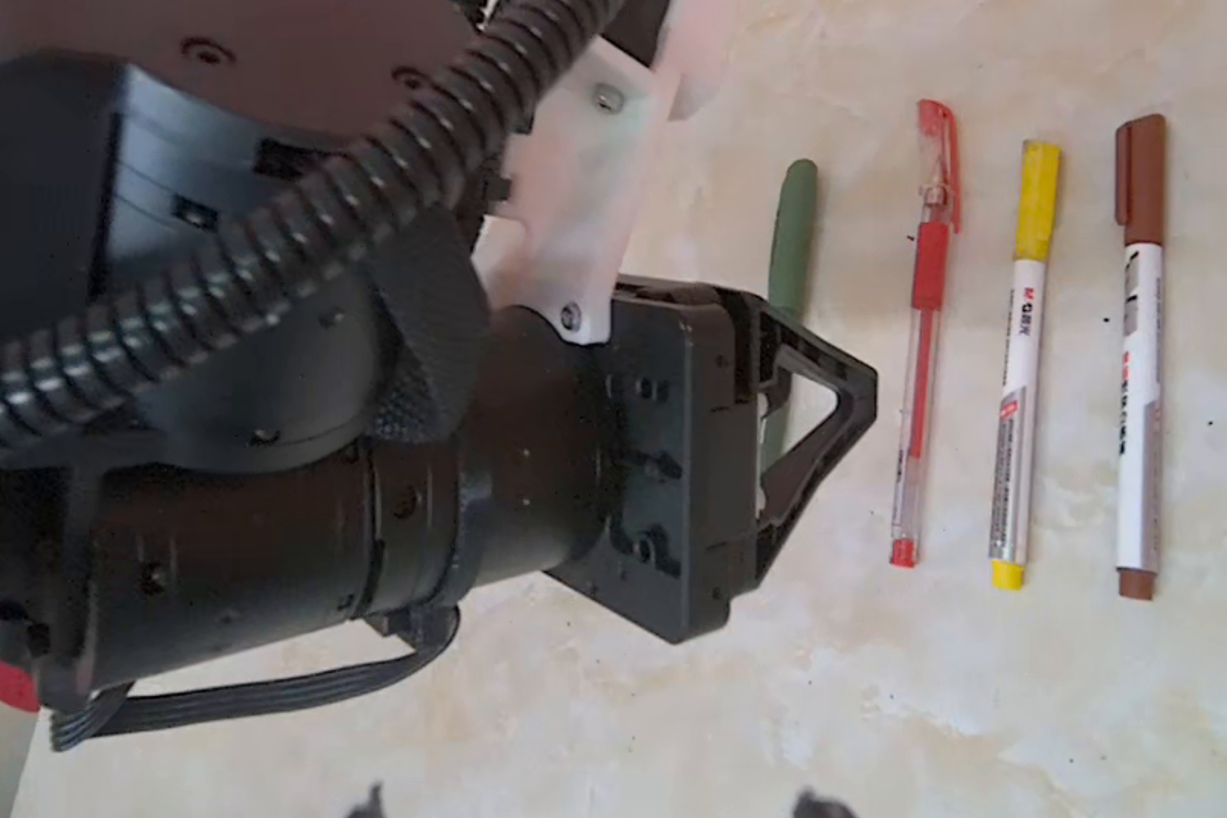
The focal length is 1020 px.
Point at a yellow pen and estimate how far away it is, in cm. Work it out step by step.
Position in the image: (1036, 150)
Endpoints: (1003, 589), (1043, 144)
Size in the image = √((1043 − 1003)² + (589 − 144)²) = 447 px
Real size ≈ 13.8 cm
Depth = focal length × real size ÷ size in the image = 1020 × 13.8 ÷ 447 = 31.5 cm
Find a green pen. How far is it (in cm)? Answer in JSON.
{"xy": [792, 238], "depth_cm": 40.3}
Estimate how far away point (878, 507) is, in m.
0.359
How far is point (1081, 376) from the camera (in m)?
0.328
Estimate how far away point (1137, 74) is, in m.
0.344
